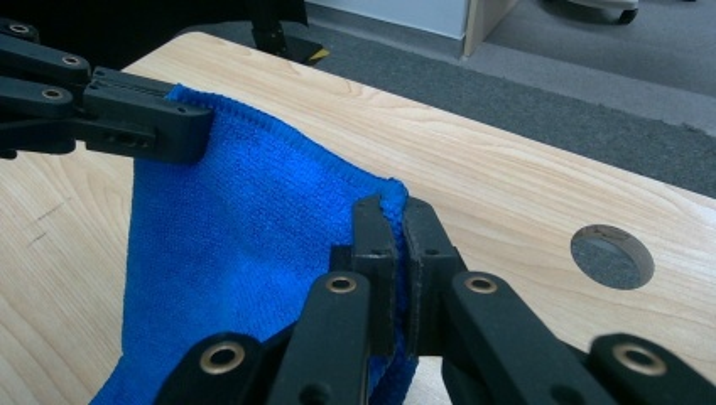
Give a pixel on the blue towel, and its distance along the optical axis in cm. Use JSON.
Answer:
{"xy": [245, 245], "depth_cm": 12.9}

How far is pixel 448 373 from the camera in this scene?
73 millimetres

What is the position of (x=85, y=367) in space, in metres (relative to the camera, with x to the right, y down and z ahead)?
(-0.174, 0.106, 0.233)

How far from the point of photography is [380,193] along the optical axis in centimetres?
10.0

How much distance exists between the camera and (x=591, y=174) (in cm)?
28.9

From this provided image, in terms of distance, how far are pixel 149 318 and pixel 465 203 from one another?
0.220m

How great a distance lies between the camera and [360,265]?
2.87 inches

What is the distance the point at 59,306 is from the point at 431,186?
289mm

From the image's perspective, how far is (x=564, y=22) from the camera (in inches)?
58.63

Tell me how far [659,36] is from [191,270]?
1.836 metres

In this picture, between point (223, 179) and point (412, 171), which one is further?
point (412, 171)

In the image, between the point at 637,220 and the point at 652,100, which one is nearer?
the point at 637,220

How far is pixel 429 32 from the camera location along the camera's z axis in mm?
1435

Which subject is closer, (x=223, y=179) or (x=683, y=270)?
(x=223, y=179)

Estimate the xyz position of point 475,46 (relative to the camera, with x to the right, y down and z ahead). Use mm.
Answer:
(462, -610, 1431)

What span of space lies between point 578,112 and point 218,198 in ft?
4.282

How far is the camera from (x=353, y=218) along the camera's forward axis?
0.088m

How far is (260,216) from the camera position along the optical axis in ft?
0.439
